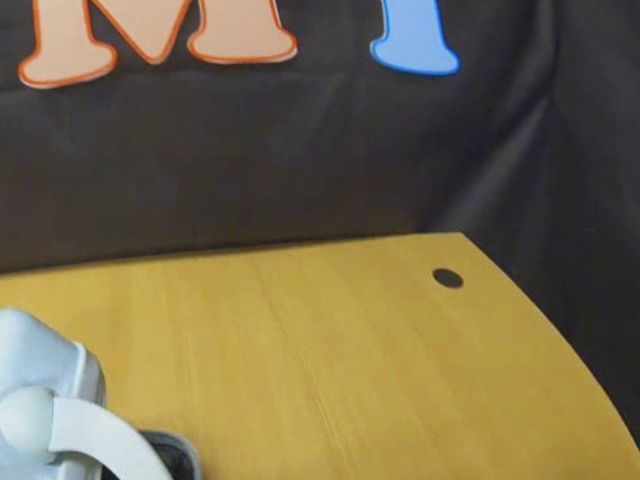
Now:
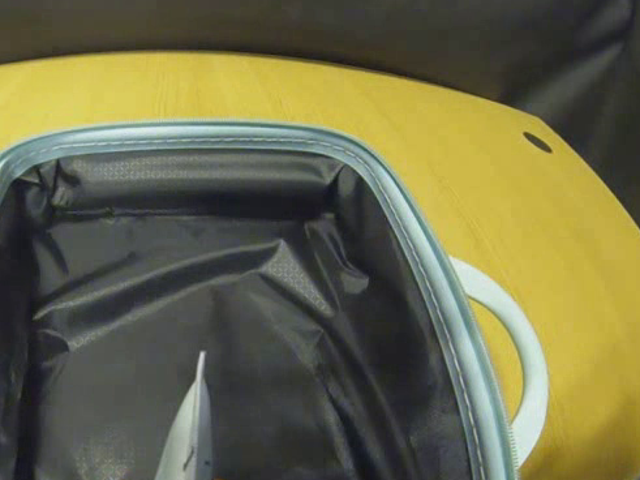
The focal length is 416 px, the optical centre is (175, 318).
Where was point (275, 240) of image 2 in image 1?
out of view
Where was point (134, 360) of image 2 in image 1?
out of view
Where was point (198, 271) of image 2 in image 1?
out of view
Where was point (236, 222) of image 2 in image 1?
out of view
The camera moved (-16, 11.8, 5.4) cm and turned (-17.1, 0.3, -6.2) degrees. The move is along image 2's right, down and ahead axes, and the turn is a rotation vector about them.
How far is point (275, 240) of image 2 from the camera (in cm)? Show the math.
Same point in image 1: out of view, so can't triangulate
Depth by eye ~ 25.0 cm
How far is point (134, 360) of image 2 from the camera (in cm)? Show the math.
Same point in image 1: out of view, so can't triangulate
Depth by eye ~ 21.8 cm
